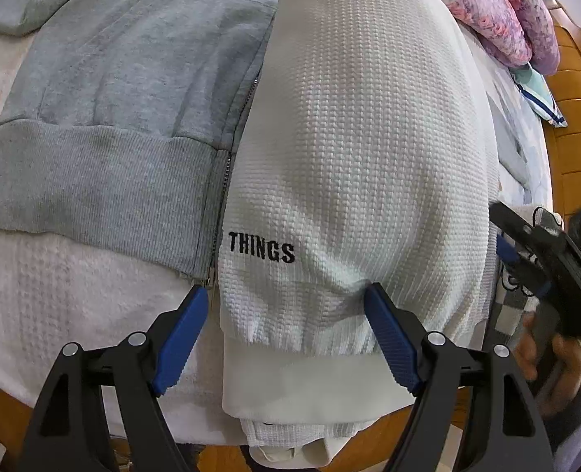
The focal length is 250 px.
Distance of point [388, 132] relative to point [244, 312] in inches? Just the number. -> 3.5
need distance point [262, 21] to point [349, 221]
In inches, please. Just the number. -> 6.6
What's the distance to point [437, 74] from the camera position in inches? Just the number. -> 2.9
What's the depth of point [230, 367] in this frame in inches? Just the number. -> 5.1
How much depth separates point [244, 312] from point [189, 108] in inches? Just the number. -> 0.8
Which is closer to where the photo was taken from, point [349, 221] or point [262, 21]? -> point [349, 221]
